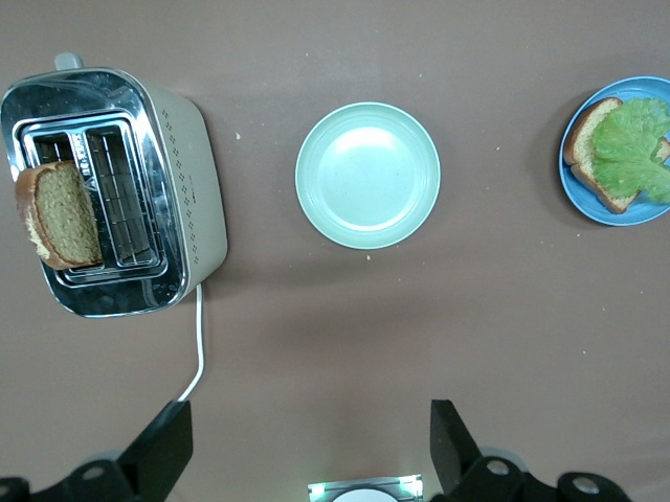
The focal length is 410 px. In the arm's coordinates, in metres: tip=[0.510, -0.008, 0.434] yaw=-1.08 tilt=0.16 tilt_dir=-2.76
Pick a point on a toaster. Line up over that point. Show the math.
Toaster: at (136, 140)
Spot straight below the gripper: (336, 224)
Offset right in the picture ≈ -0.188 m
Offset up in the picture ≈ 0.117 m
Picture right, in the arm's axes = (cos(yaw), sin(yaw)) = (cos(-1.08), sin(-1.08)) = (0.471, -0.882)
Picture up, in the arm's axes = (-sin(yaw), cos(yaw)) = (0.882, 0.471)
Move = offset right · picture right + offset up · picture up = -0.188 · (0.471, -0.882) + 0.117 · (0.882, 0.471) = (0.015, 0.221) m
Target = tip + move = (0.510, -0.008) + (0.015, 0.221) = (0.525, 0.213) m
Distance to move = √(0.015² + 0.221²) = 0.222 m
Lined up to begin with (within 0.02 m)? 0.222 ≥ 0.02, so no
